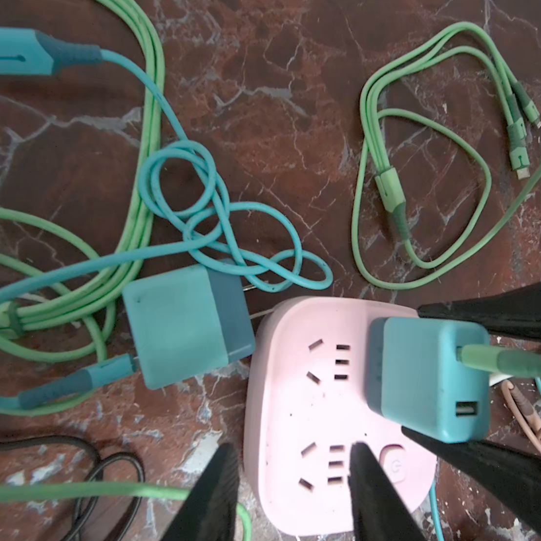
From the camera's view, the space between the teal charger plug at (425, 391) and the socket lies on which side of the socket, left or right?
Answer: right
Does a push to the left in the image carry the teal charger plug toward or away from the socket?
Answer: toward
